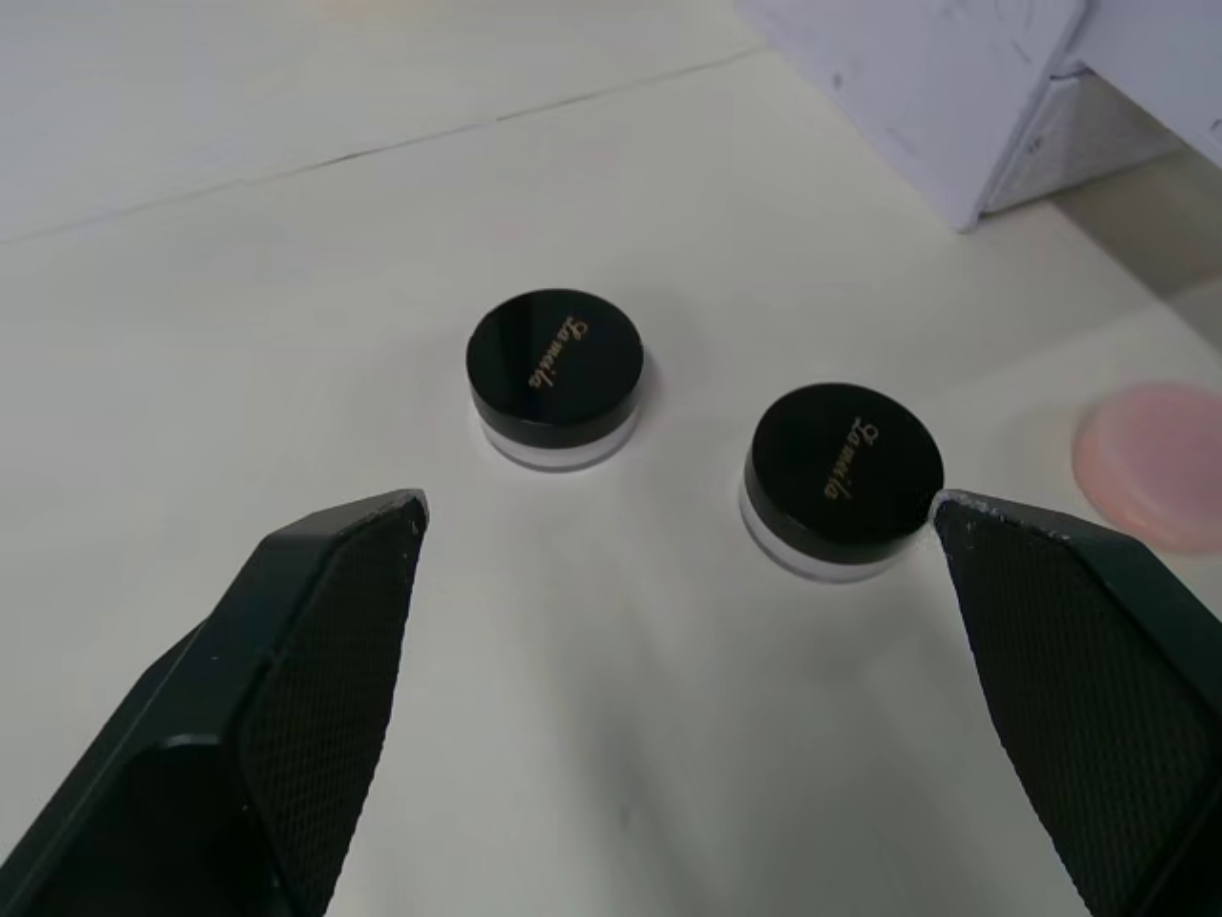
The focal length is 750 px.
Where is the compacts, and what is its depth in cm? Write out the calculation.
Pixel: (556, 365)
Edges: (555, 289), (555, 470)
Span in the image = 470 - 289 = 181 px
Real span ~ 5.6 cm
Depth = focal length * real span / span in the image = 750 * 5.6 / 181 = 23.2 cm
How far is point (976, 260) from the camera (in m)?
0.275
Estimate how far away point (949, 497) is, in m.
0.098
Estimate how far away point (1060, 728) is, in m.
0.073
